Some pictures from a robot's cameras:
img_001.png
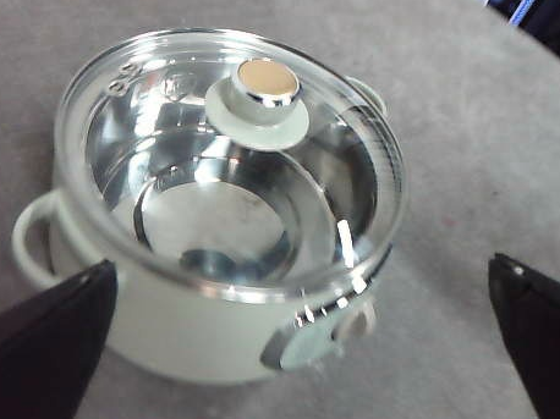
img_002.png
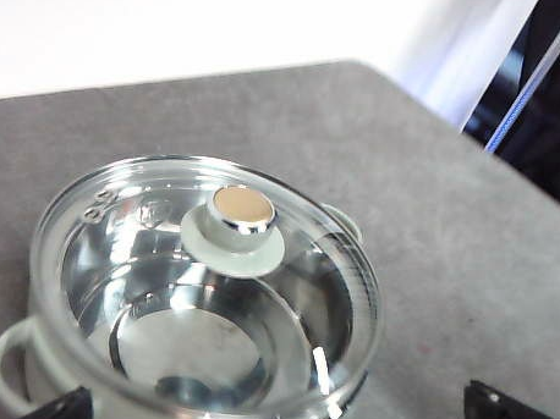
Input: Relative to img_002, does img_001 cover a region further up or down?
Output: down
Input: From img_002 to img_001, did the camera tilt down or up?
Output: down
